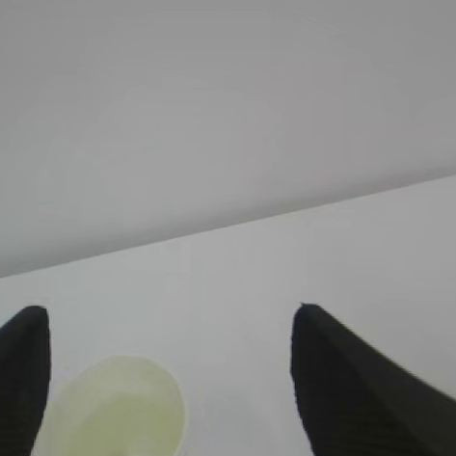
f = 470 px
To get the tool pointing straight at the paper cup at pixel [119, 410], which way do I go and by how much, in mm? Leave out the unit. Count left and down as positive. +26, +107
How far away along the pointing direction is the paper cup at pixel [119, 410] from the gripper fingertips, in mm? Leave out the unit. 95
